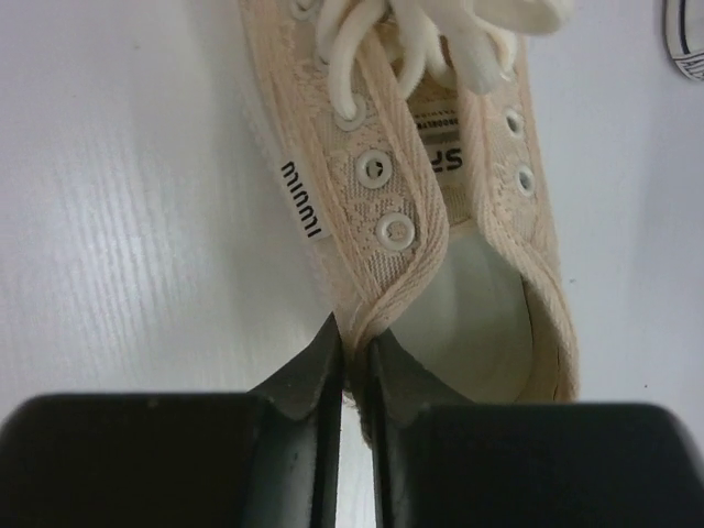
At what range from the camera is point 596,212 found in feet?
0.75

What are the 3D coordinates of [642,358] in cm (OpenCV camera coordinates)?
(17.4, 5.6, 26.1)

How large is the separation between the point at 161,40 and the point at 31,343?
11.9 cm

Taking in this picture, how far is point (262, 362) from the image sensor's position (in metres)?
0.18

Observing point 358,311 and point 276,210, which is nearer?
point 358,311

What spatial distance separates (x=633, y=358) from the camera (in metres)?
0.26

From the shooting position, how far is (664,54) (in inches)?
8.70

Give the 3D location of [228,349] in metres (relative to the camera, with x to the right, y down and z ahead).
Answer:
(-0.054, 0.035, 0.179)

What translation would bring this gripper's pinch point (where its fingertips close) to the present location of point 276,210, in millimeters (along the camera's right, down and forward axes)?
(-31, -41, 25)

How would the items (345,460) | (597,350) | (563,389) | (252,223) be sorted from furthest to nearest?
(597,350), (345,460), (252,223), (563,389)

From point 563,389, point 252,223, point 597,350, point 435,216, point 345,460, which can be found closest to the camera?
point 435,216

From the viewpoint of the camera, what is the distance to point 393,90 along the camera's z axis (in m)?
0.11

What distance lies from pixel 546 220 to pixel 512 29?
0.178ft

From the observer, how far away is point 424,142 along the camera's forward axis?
0.13 m

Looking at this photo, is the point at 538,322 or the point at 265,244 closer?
the point at 538,322

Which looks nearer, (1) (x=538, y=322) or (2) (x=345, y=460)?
(1) (x=538, y=322)

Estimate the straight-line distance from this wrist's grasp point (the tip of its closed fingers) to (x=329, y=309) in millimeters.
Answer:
42

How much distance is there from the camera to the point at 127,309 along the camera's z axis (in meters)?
0.16

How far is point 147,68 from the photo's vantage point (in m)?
0.15

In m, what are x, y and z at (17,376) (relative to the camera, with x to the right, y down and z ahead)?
(-0.125, 0.040, 0.156)

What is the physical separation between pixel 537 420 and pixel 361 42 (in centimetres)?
10.7

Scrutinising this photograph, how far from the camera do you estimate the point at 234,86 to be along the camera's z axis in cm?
16.0

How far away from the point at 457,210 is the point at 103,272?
12.8 cm

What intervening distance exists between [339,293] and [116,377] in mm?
106

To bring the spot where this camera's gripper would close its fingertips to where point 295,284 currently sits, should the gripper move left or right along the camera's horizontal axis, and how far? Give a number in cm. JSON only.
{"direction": "left", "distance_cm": 2.5}

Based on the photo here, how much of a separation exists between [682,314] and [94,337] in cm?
31.9

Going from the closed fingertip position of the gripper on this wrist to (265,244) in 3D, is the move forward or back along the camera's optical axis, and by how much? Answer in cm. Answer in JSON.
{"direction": "forward", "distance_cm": 2.6}
